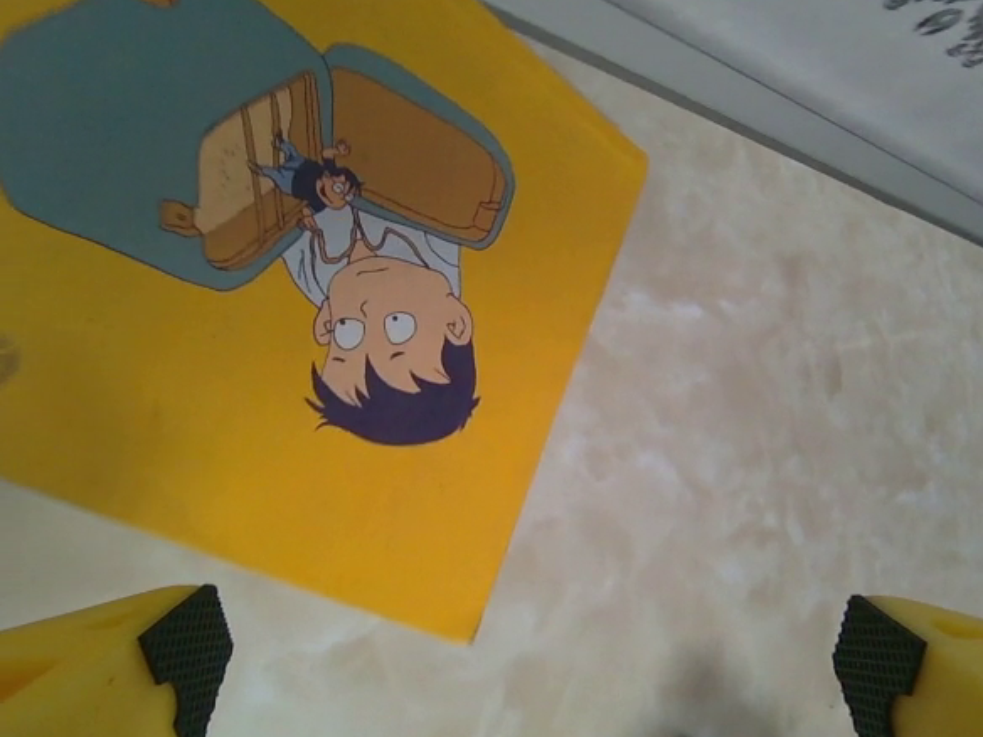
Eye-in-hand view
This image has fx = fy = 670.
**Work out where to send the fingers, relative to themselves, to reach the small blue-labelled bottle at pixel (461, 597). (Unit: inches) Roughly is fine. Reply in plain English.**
I don't see the small blue-labelled bottle anywhere in the frame.

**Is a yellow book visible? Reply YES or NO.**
YES

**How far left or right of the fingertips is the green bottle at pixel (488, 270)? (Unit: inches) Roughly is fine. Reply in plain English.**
I'd need a view that shows the green bottle, and this one doesn't.

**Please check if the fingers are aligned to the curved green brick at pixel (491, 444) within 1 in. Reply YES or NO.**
I can't tell, because I don't see any curved green brick.

